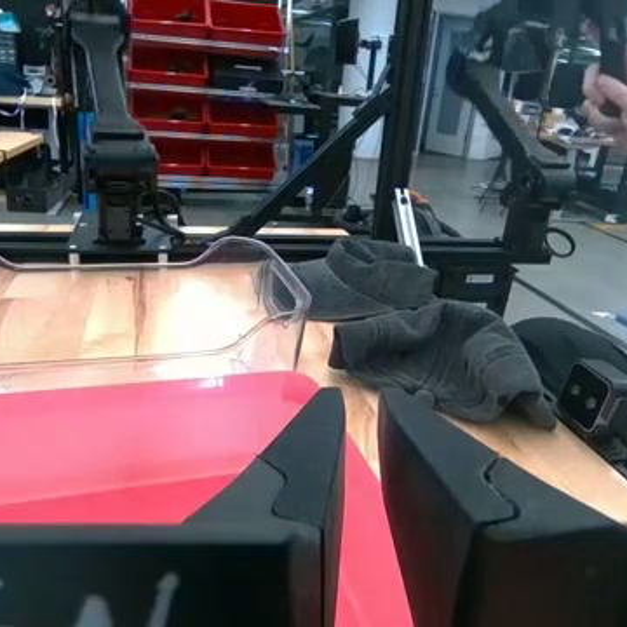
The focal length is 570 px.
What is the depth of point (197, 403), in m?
0.322
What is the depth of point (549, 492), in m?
0.066
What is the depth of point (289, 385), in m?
0.333
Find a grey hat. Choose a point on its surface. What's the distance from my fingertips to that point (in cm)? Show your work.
Where the fingertips would meet: at (363, 418), depth: about 11.0 cm
Grey hat: at (443, 350), depth: about 48.6 cm
Forward = object depth - fingertip depth = 48.6 - 11.0 = 37.6 cm
Right of the fingertips: about 10.3 cm
Down from the fingertips: about 0.8 cm
Straight-line distance = sqrt(forward^2 + right^2 + down^2) = sqrt(37.6^2 + 10.3^2 + 0.8^2) = 39.0 cm
